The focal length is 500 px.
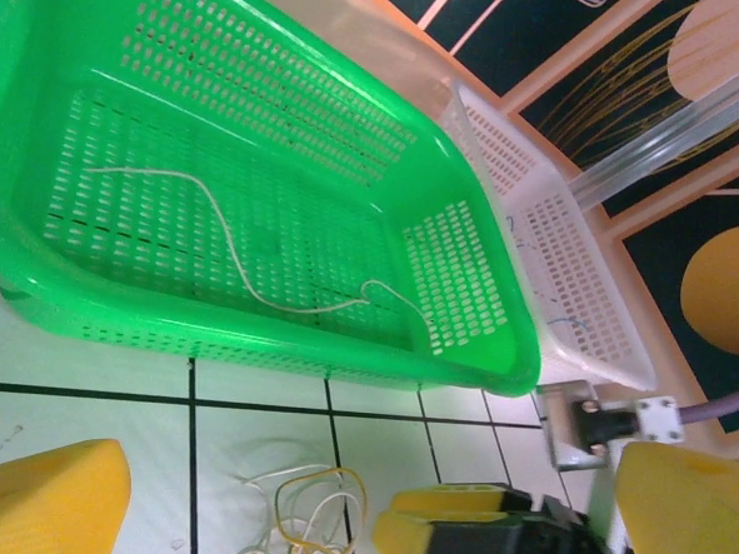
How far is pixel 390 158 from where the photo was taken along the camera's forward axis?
46.4 cm

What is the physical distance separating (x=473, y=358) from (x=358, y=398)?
0.333ft

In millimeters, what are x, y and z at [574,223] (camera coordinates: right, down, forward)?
(276, -72, 668)

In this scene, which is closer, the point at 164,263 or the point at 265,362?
the point at 265,362

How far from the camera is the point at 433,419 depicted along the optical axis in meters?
0.407

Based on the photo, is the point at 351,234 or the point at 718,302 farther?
the point at 718,302

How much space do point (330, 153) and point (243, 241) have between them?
0.136 m

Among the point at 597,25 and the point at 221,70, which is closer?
the point at 221,70

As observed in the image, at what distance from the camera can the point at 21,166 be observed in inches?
9.86

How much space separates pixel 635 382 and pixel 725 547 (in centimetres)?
47.3

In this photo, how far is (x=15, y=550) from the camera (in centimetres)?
6.5

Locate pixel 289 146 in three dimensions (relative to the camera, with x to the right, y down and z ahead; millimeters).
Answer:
(-68, -111, 422)

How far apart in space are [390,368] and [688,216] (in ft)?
2.216

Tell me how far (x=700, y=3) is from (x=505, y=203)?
1.045 ft

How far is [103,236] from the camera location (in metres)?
0.275

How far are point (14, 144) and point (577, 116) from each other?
27.07 inches

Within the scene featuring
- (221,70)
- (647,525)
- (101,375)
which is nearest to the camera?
(647,525)

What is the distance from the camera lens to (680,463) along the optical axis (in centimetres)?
8.0

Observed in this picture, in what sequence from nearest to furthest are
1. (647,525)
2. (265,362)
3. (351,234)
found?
(647,525) → (265,362) → (351,234)

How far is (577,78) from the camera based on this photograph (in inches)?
25.40

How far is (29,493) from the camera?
0.225 ft

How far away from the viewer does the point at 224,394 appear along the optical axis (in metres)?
0.285

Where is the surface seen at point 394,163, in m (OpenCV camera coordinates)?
(0.024, -0.107, 0.468)
